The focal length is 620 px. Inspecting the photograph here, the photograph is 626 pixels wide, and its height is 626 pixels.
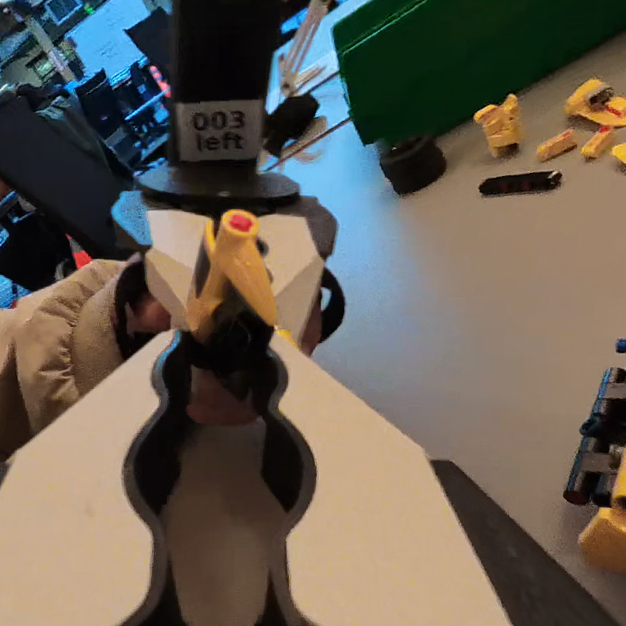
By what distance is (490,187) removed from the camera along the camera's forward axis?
44.1 centimetres

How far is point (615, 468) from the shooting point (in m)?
0.183

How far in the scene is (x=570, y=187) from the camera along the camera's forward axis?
403mm

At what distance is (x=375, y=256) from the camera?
460 mm

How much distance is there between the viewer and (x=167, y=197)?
0.869 ft

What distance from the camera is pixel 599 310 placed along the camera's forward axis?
298 millimetres

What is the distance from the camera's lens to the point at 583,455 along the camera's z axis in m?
0.207
